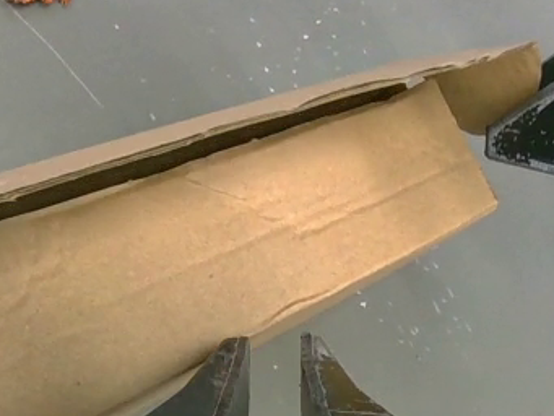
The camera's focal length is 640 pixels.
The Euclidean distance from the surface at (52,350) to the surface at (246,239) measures 55 mm.
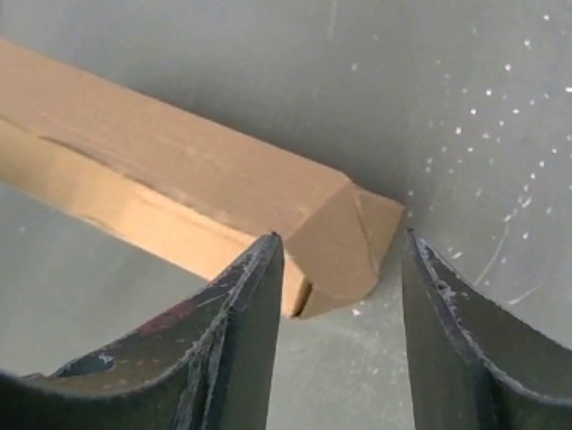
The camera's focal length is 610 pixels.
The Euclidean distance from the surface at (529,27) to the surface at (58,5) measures 280 mm.
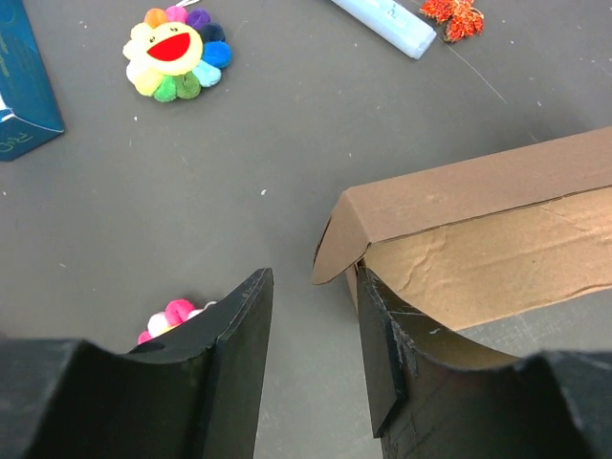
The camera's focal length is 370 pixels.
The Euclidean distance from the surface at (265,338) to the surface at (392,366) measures 59 mm.
